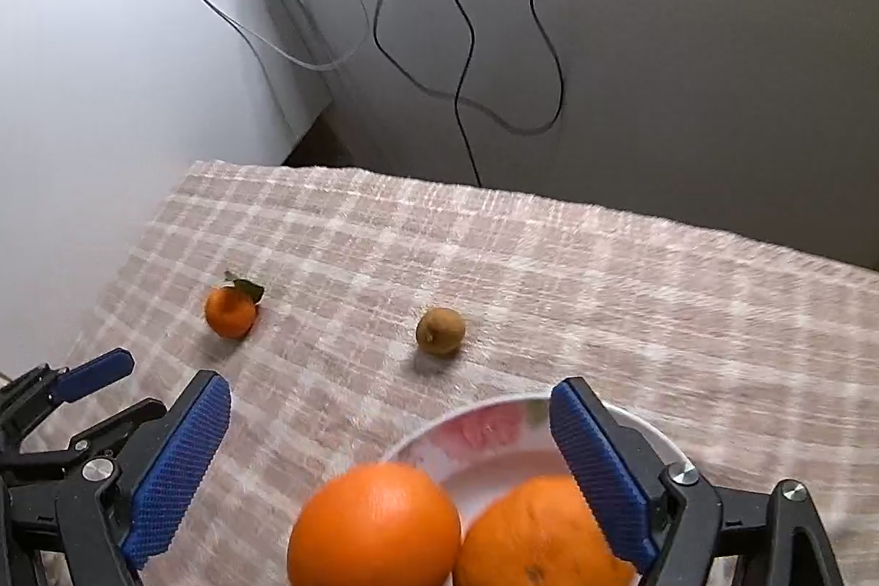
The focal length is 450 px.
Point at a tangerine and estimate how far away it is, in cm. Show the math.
Position in the image: (232, 312)
Endpoints: (205, 298), (257, 316)
Apparent size = √((257 − 205)² + (316 − 298)²) = 55 px
Real size ≈ 4.0 cm
Depth = focal length × real size / apparent size = 450 × 4.0 / 55 = 32.7 cm
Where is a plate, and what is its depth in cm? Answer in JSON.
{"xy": [470, 432], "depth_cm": 19.8}
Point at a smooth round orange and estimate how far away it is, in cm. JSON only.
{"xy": [374, 547], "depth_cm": 12.7}
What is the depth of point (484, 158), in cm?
65.2
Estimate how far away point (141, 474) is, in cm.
7.1
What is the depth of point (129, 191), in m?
0.458
